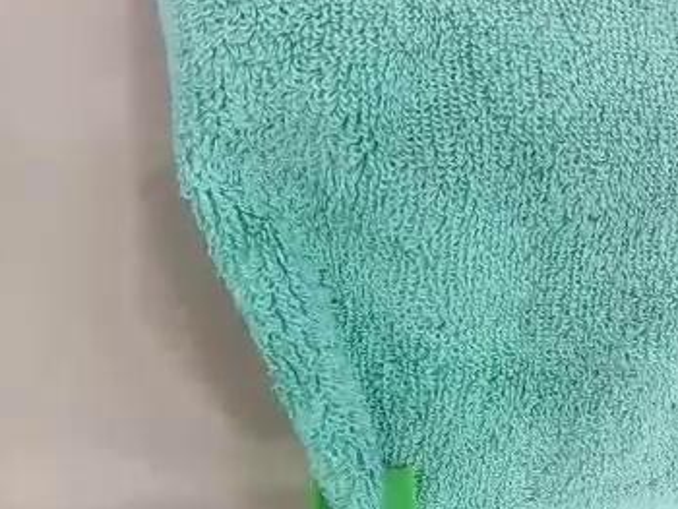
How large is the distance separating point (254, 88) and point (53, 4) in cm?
4.3

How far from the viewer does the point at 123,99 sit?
0.124 m

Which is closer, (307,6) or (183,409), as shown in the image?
(307,6)

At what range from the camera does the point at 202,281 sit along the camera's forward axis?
134 millimetres

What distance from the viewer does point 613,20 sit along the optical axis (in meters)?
0.114

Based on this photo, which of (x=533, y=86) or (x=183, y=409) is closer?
(x=533, y=86)

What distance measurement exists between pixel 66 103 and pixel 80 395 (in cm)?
6.0

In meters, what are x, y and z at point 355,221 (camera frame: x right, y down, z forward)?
(0.003, -0.006, 0.124)

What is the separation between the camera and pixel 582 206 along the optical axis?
0.124 metres

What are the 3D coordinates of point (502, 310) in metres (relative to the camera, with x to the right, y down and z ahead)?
(0.031, 0.010, 0.129)

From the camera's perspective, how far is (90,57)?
122 mm

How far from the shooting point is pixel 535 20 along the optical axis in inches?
4.48

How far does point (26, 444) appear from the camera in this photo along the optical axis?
140mm

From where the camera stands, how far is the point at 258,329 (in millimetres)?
121

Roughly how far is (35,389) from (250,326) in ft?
0.176

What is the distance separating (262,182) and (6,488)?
94 millimetres

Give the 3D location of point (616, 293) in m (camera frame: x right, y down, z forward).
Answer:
(0.054, 0.007, 0.129)

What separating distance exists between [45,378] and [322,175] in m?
0.072

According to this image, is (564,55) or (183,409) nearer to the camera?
(564,55)

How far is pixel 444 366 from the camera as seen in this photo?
13.1 centimetres

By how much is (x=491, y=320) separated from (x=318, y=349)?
0.033 meters
